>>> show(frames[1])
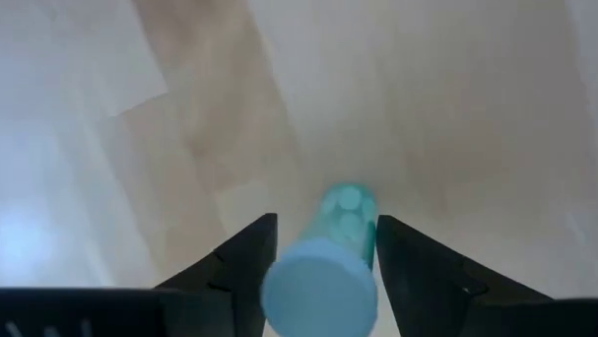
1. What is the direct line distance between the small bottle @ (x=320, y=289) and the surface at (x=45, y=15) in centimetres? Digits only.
17.3
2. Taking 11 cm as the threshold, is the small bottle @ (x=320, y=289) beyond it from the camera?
No
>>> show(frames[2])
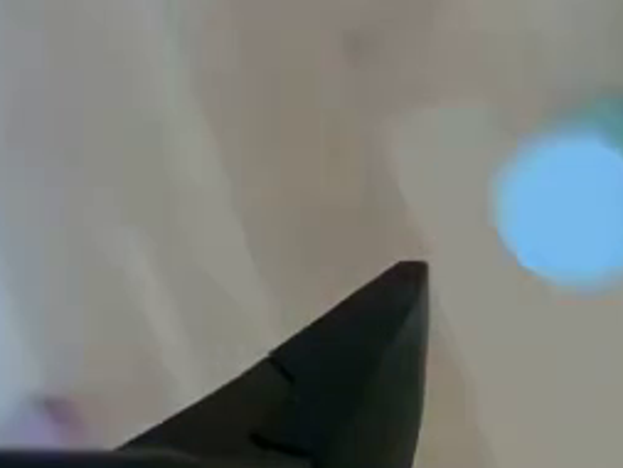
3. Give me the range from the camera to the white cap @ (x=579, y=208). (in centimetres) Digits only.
12.7
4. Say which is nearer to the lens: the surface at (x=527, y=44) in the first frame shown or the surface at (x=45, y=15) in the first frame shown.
surface at (x=527, y=44) in the first frame shown
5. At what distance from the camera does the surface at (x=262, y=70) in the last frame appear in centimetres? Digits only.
21.8
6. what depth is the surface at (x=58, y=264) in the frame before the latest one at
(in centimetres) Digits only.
18.5
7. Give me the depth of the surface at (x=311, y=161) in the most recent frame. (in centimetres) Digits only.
22.0
